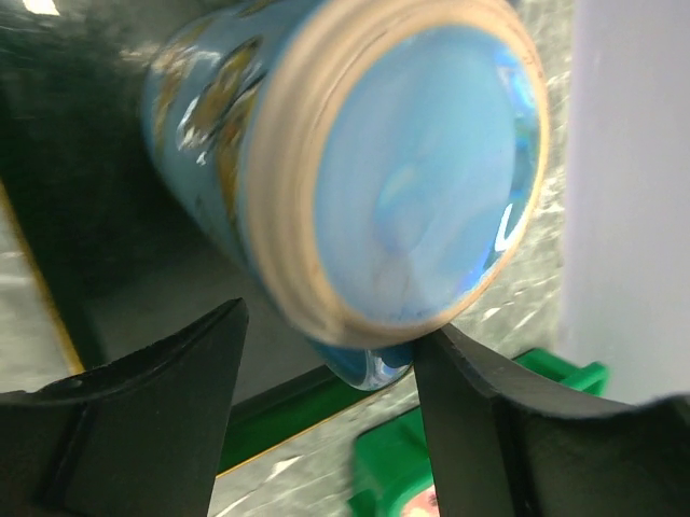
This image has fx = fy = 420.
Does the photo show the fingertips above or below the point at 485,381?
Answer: Above.
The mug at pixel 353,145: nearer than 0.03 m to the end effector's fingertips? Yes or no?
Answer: No.
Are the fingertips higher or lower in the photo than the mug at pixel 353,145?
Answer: Lower.
